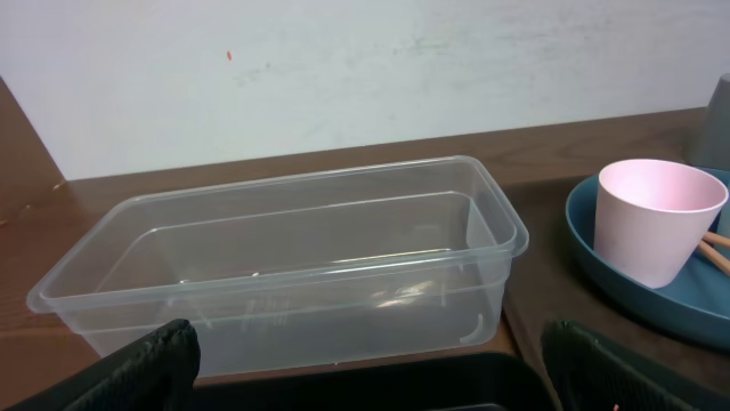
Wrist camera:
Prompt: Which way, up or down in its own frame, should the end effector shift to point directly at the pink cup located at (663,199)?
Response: down

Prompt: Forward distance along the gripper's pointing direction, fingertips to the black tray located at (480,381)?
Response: 8.8 cm

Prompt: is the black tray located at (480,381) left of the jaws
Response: nope

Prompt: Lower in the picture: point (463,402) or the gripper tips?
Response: point (463,402)

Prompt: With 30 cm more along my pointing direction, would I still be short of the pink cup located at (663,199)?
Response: nope

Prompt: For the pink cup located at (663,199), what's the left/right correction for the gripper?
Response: right 22.9 cm

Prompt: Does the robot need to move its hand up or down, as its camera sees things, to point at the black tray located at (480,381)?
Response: down

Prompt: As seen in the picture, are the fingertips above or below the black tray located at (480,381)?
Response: above

